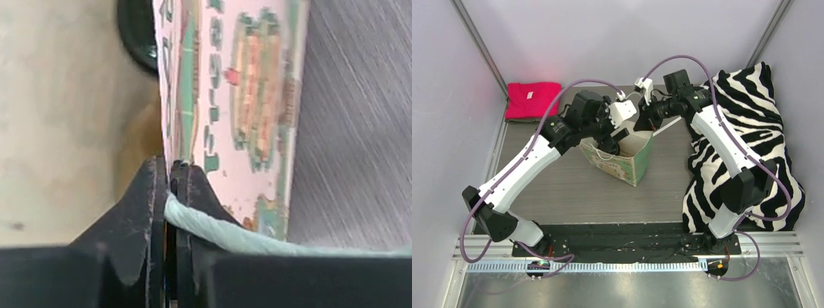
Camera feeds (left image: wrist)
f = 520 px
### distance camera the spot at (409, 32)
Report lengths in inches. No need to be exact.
Close to 15 inches.

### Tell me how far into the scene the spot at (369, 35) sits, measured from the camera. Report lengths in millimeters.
It's roughly 379 millimeters from the lens.

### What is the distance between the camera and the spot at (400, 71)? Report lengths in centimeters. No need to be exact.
Somewhere near 37 centimeters.

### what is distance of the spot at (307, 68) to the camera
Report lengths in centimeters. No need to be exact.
About 39 centimeters.

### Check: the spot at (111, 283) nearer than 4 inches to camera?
yes

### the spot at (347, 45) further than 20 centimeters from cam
yes

